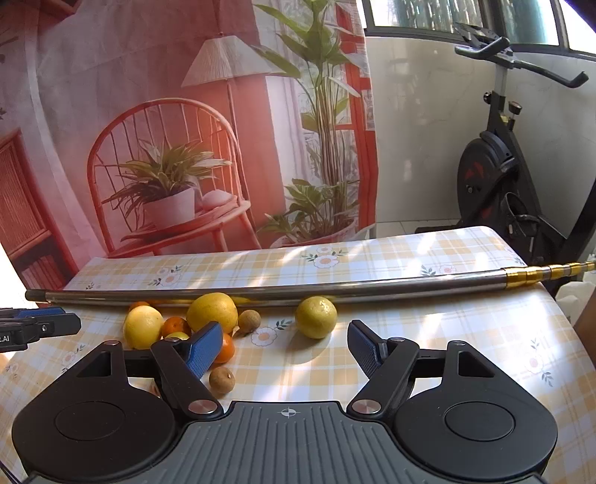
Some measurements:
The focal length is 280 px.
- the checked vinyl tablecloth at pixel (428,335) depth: 10.9in.
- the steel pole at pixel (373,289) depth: 12.8in.
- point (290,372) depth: 10.9in.
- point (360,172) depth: 35.4in.
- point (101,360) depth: 2.9in.
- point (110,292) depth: 15.9in.
